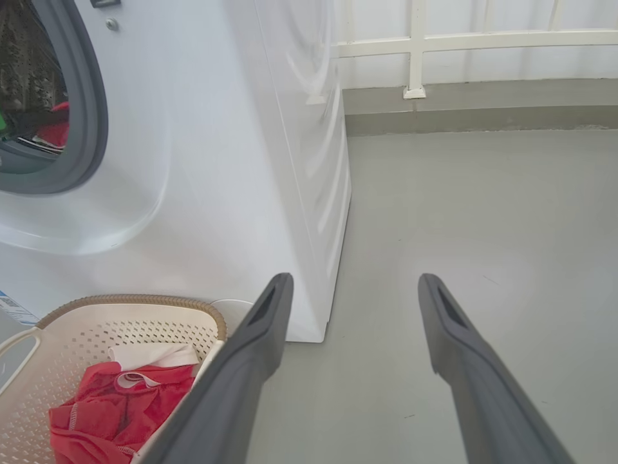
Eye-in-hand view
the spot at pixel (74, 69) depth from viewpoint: 0.289 meters.
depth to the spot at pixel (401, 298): 0.551 meters.
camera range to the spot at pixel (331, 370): 0.473 meters.
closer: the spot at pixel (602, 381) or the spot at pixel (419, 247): The spot at pixel (602, 381).
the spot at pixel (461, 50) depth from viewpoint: 0.989 meters.
